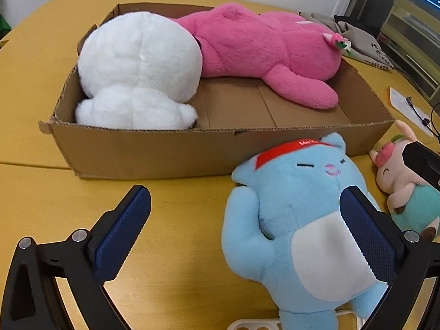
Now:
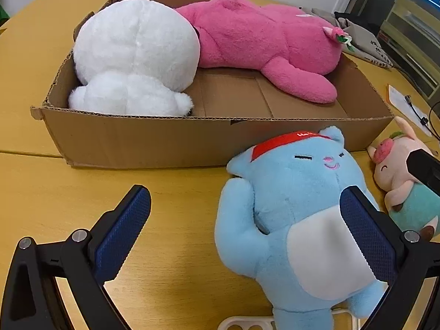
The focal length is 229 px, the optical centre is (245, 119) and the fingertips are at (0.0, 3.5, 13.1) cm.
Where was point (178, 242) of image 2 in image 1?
[185, 249]
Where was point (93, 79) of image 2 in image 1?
[99, 93]
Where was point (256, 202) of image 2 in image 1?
[261, 209]
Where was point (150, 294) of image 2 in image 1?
[160, 300]
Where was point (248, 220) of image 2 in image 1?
[254, 226]
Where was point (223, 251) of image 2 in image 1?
[230, 257]
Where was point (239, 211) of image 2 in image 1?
[245, 218]
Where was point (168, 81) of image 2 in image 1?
[172, 93]
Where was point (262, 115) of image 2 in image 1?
[265, 124]
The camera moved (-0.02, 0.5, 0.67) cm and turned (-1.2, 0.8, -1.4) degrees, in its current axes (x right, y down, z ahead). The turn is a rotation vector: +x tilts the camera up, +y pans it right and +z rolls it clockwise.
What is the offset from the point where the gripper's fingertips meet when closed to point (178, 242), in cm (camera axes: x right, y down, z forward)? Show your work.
Match in image 1: (185, 249)
Lens distortion: too large to triangulate
Depth by eye ≈ 18.1 cm
Right of the camera ≈ -6.2 cm
Down from the camera ≈ 11.4 cm
From the fingertips = (right, down, depth) - fingertips = (-6.2, 11.4, 18.1) - (0.0, 3.5, 13.1) = (-6.2, 7.9, 5.0) cm
Between the fingers? no
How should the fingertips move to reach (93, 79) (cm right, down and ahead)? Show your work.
Match in image 1: (99, 93)
Lens distortion: too large to triangulate
Depth by eye ≈ 18.1 cm
Right of the camera ≈ -14.5 cm
Down from the camera ≈ -3.7 cm
From the fingertips = (right, down, depth) - fingertips = (-14.5, -3.7, 18.1) - (0.0, 3.5, 13.1) = (-14.5, -7.2, 5.0) cm
Between the fingers? no
